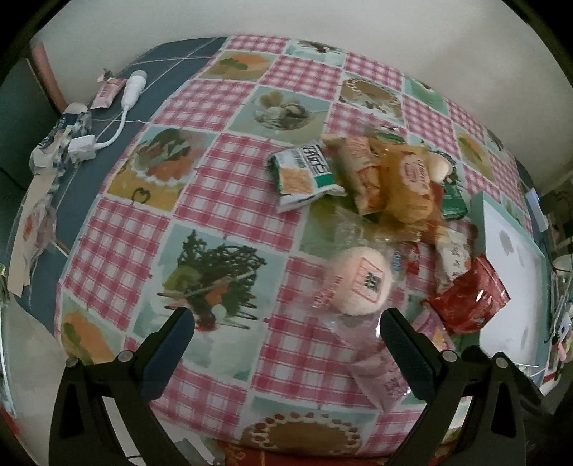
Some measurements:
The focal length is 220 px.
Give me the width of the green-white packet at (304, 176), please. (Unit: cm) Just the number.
5.3

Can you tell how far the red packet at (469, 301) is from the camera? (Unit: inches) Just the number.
5.6

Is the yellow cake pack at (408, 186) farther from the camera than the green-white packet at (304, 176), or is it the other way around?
green-white packet

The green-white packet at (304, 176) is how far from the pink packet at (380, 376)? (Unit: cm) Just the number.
18.4

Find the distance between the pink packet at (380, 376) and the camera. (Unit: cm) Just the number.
13.9

